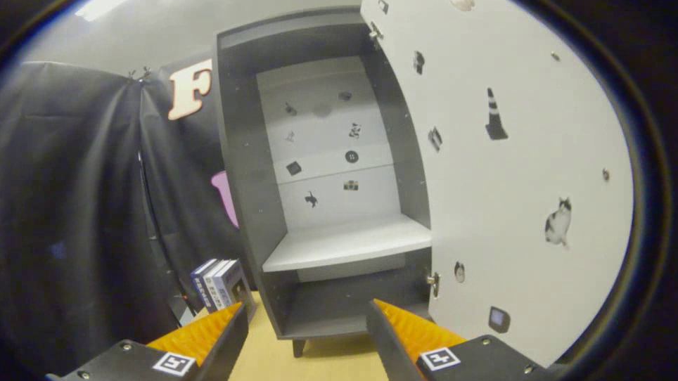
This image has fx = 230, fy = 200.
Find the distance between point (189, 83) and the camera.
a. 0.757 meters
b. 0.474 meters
a. 0.757 meters
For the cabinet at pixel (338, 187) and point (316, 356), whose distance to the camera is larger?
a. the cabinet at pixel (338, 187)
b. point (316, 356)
a. the cabinet at pixel (338, 187)
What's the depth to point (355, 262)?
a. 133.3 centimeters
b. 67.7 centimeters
b. 67.7 centimeters
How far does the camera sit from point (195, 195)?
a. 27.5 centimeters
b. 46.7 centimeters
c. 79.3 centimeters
c. 79.3 centimeters
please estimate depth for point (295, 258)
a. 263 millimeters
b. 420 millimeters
b. 420 millimeters
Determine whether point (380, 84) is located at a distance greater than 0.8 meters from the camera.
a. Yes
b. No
b. No
